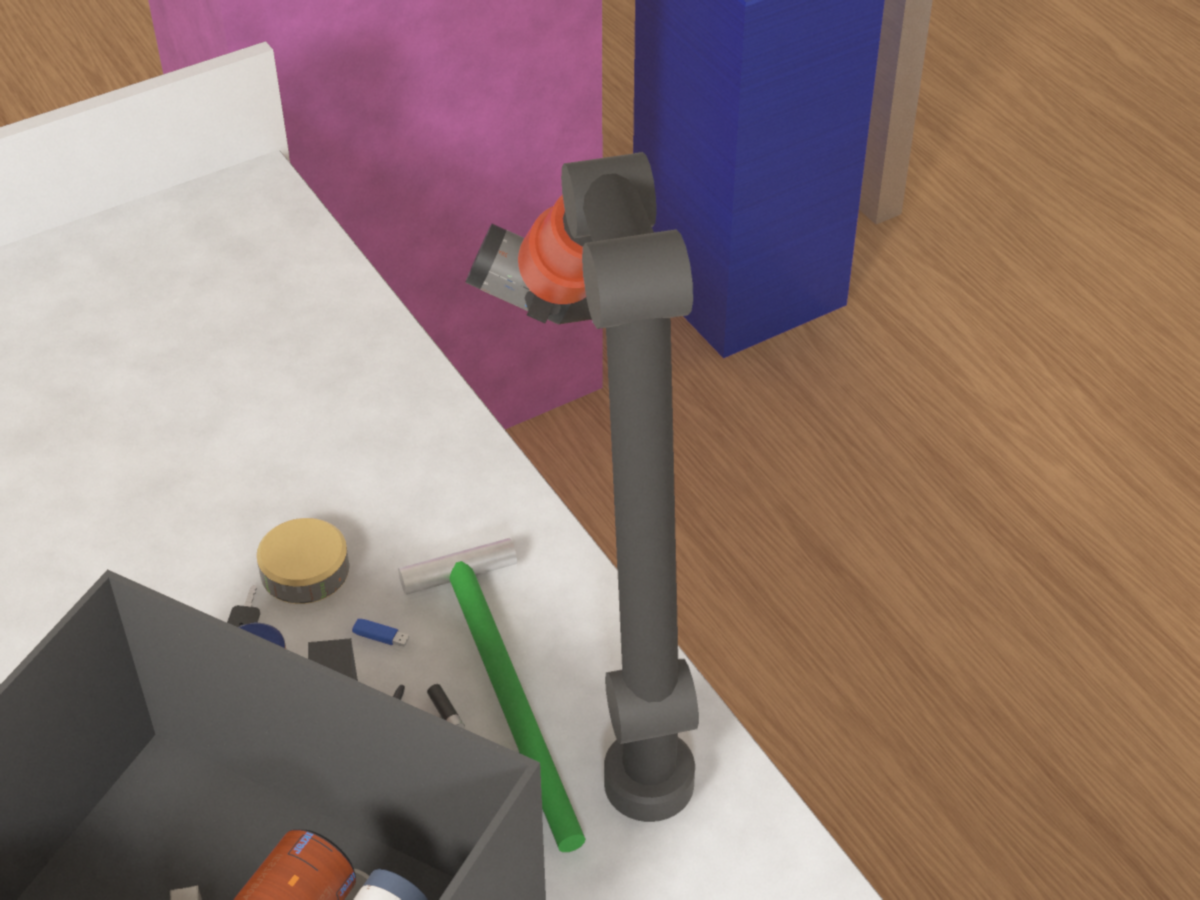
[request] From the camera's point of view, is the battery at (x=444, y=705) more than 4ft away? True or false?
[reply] true
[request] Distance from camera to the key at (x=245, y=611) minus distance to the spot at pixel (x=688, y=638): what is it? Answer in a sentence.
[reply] I'd say -3.8ft.
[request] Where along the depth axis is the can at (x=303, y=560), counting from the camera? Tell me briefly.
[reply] Close to 5.8ft.
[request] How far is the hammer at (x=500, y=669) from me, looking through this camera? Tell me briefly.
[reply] Looks like 5.5ft.
